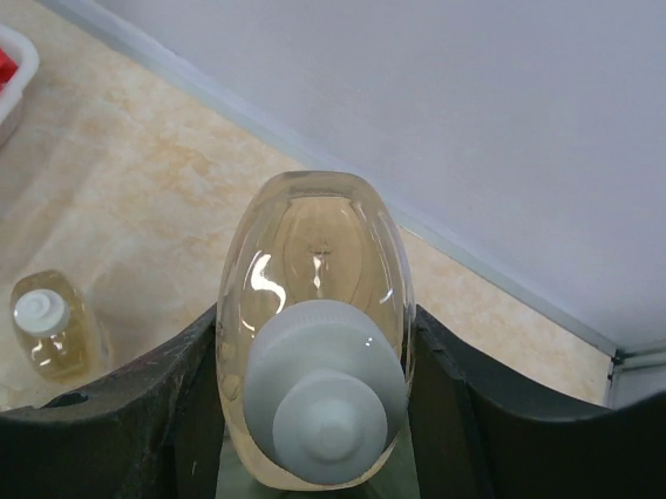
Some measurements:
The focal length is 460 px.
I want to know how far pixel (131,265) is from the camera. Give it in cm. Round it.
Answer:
51 cm
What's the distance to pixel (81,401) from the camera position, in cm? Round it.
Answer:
7 cm
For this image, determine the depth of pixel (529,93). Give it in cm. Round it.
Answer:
44 cm
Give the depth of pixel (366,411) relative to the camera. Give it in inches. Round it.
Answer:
3 in
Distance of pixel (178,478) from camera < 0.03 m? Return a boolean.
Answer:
false
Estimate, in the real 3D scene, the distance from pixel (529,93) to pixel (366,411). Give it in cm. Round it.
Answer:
44 cm
